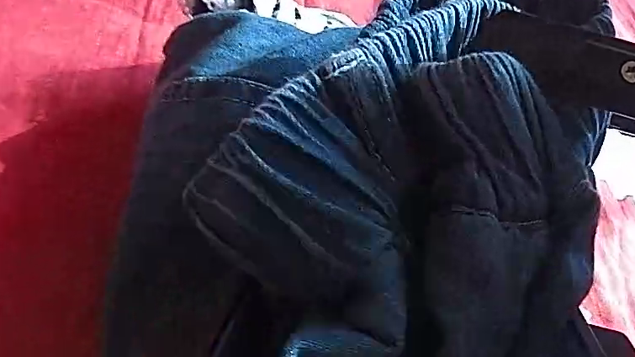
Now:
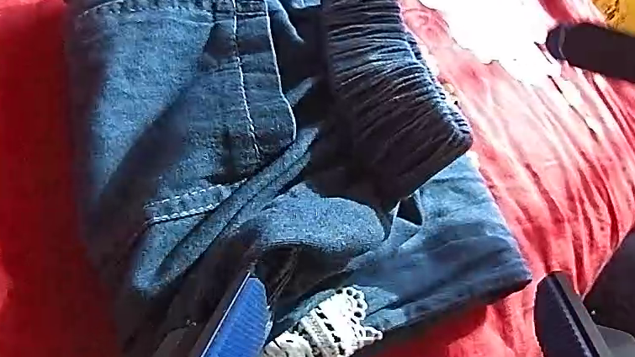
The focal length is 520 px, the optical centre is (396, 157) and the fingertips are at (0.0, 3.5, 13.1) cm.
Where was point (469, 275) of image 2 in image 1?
out of view
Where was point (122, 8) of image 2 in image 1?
[219, 92]
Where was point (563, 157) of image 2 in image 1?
out of view
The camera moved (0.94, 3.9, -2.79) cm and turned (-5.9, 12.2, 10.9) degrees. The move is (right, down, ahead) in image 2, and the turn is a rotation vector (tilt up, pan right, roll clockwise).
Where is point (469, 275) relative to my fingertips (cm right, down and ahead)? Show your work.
In image 1: out of view, so can't triangulate
Estimated depth ≈ 22.2 cm
Right of the camera ≈ 3.2 cm
Down from the camera ≈ 5.2 cm
Offset = (right, down, depth) − fingertips = (3.2, 5.2, 22.2) − (0.0, 3.5, 13.1) = (3.2, 1.7, 9.1) cm
Would the fingertips close on that exact spot? no
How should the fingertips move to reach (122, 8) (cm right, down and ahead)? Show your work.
In image 1: (219, 92)
Lens distortion: too large to triangulate
Estimated depth ≈ 16.5 cm
Right of the camera ≈ -10.0 cm
Down from the camera ≈ -5.4 cm
Offset = (right, down, depth) − fingertips = (-10.0, -5.4, 16.5) − (0.0, 3.5, 13.1) = (-10.0, -8.9, 3.4) cm
Would the fingertips close on that exact spot? no
